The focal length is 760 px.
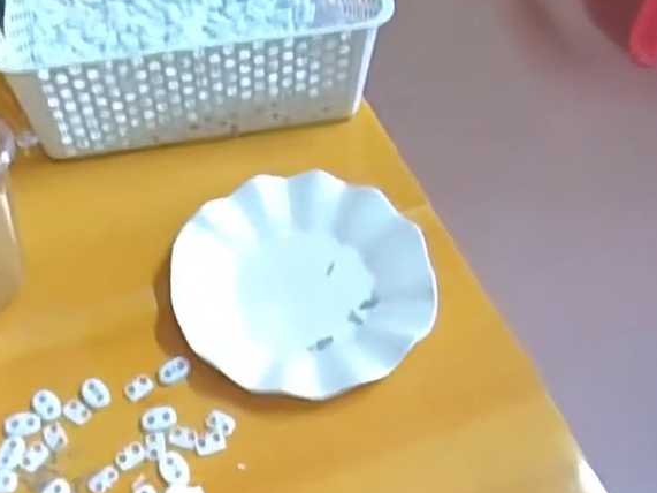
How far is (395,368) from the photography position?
517 millimetres

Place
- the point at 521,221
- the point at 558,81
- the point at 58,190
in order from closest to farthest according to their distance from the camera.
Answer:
1. the point at 58,190
2. the point at 558,81
3. the point at 521,221

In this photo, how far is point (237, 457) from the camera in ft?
1.62

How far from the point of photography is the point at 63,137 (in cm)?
60.7

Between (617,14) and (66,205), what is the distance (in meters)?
1.42

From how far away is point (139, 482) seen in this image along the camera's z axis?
1.569 ft

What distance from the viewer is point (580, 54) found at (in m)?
1.79

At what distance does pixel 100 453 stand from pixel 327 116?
13.33 inches

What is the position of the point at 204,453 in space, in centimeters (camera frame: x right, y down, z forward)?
(-8.0, 13.3, 49.2)

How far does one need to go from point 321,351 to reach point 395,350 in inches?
2.01

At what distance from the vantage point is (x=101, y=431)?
0.50m

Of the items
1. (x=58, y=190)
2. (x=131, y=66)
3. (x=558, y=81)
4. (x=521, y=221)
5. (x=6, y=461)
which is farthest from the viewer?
(x=521, y=221)

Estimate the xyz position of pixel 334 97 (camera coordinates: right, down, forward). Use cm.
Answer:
(0.5, -12.5, 64.4)

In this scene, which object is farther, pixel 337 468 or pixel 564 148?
pixel 564 148

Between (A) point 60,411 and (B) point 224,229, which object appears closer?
(A) point 60,411

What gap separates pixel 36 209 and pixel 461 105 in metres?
1.62

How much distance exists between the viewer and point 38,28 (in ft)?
2.22

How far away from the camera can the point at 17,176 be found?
0.63 m

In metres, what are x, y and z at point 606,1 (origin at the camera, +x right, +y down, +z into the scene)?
(0.610, -0.535, 1.685)

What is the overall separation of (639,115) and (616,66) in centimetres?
12.9

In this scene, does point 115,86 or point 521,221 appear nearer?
point 115,86

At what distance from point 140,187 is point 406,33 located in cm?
157.4

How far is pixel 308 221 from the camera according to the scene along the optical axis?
0.59m
